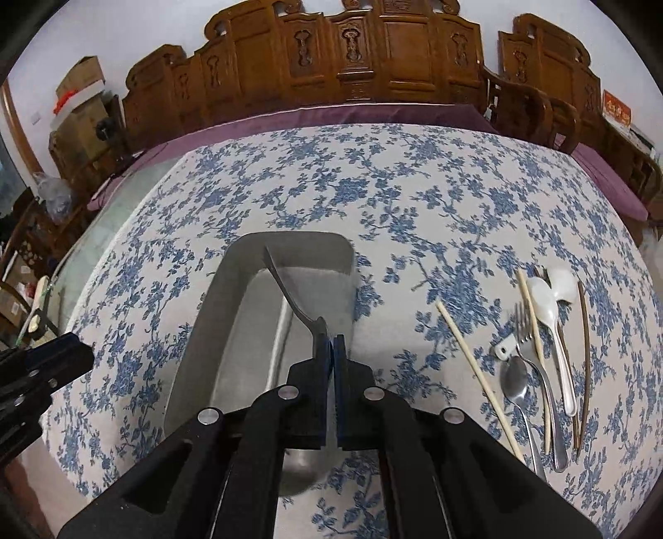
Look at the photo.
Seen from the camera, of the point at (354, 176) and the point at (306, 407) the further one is the point at (354, 176).
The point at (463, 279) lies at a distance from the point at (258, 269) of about 21.8 cm.
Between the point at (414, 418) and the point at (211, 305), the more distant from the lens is the point at (211, 305).
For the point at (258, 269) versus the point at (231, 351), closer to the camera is the point at (231, 351).
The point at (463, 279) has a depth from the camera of 23.7 cm.
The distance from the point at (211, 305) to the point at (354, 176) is 27.7 cm.
